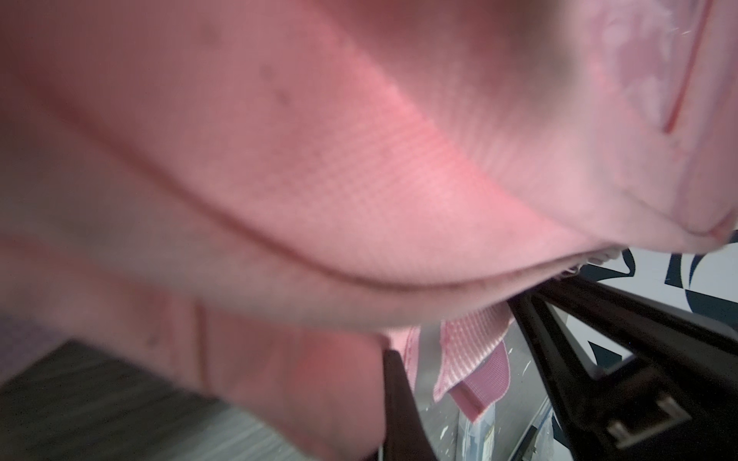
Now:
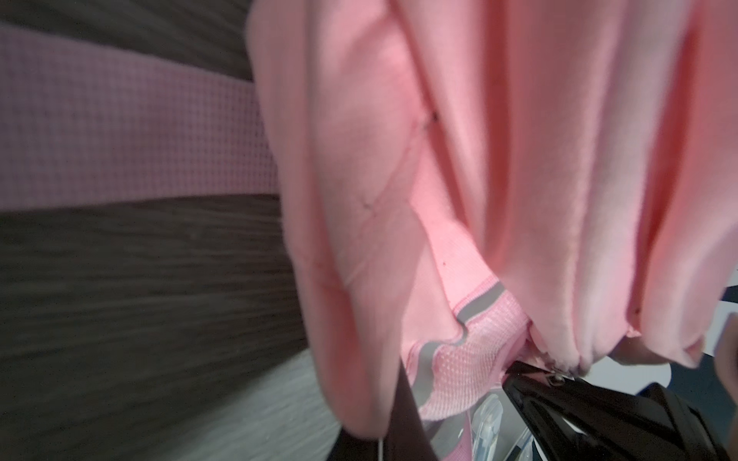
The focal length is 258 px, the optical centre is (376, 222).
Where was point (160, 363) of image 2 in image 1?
out of view
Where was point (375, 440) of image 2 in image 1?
on the gripper
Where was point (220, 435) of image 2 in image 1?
out of view
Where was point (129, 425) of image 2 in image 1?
out of view
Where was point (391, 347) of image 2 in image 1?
moved
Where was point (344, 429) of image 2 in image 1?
on the gripper
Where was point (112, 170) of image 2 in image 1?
out of view
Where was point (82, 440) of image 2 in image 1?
out of view
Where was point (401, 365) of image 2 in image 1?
moved
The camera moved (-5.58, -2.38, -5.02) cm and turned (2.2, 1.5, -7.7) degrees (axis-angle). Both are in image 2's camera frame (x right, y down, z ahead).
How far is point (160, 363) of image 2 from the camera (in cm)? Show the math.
Same point in image 1: out of view, so can't triangulate
Depth by eye ≈ 6.3 cm
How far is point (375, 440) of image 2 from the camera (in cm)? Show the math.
Same point in image 1: it moves with the camera, so can't triangulate
Depth by eye ≈ 6.0 cm
